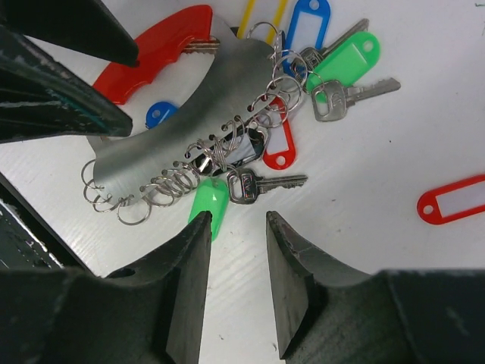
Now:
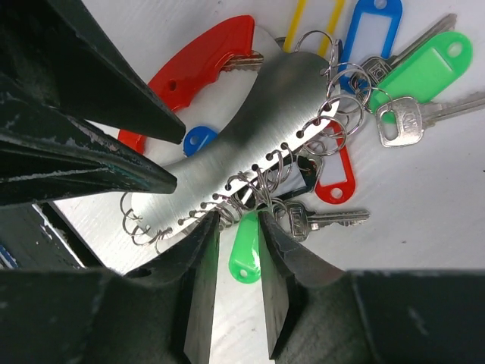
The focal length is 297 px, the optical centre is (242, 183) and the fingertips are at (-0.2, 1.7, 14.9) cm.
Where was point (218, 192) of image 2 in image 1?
[178, 159]
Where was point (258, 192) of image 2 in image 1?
[215, 159]
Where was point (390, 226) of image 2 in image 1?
[323, 187]
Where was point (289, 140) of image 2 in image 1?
[241, 113]
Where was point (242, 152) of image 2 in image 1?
[200, 124]
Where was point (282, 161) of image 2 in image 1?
[235, 130]
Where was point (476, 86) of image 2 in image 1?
[383, 76]
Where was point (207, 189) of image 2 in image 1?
[168, 157]
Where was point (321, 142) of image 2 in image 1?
[268, 116]
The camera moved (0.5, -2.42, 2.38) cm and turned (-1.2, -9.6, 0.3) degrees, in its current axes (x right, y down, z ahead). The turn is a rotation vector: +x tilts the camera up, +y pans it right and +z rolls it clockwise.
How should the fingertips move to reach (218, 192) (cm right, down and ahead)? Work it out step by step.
Match in image 1: (178, 159)
Lens distortion: small
Corrected for the turn = (178, 159) rotated by (1.2, 9.6, -0.3) degrees = (229, 153)
Shift in y = 153 - 192 = -39 px
Pixels from centre = 153 - 183 = -30 px
Depth = (focal length × move down - pixels from centre × move ahead) / shift = (297 × (-2.42) - (-30) × 2.38) / (-39) = (-718.74 - (-71.4)) / (-39) = -647.34 / (-39) = 16.6 cm
Right of the camera = (x - centre x) × depth / focal length = (218 - 242) × 16.6 / 297 = -1.3 cm
Down from the camera = (y - centre y) × depth / focal length = (192 - 183) × 16.6 / 297 = 0.5 cm
Offset = (right, down, depth) - fingertips = (-1.3, 0.5, 16.6) - (-0.2, 1.7, 14.9) = (-1.1, -1.2, 1.7) cm
Between the fingers? no
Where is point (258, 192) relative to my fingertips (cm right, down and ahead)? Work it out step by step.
Match in image 1: (215, 159)
Lens distortion: small
Corrected for the turn = (215, 159) rotated by (1.2, 9.6, -0.3) degrees = (265, 153)
Shift in y = 153 - 192 = -39 px
Pixels from centre = 153 - 183 = -30 px
Depth = (focal length × move down - pixels from centre × move ahead) / shift = (297 × (-2.42) - (-30) × 2.38) / (-39) = (-718.74 - (-71.4)) / (-39) = -647.34 / (-39) = 16.6 cm
Right of the camera = (x - centre x) × depth / focal length = (258 - 242) × 16.6 / 297 = 0.9 cm
Down from the camera = (y - centre y) × depth / focal length = (192 - 183) × 16.6 / 297 = 0.5 cm
Offset = (right, down, depth) - fingertips = (0.9, 0.5, 16.6) - (-0.2, 1.7, 14.9) = (1.1, -1.2, 1.7) cm
Between the fingers? no
